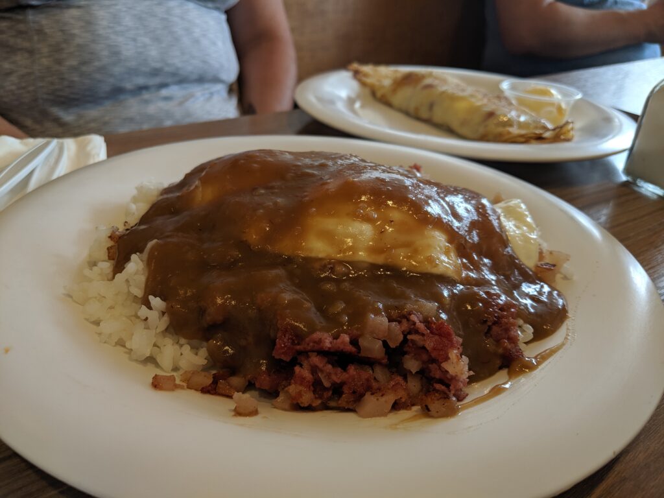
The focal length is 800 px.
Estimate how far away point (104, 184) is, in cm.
45.3
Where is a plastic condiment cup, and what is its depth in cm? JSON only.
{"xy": [542, 98], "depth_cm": 69.6}
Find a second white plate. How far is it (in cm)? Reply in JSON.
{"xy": [406, 130], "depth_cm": 67.8}
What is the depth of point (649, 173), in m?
0.552
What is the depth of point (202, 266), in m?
0.384
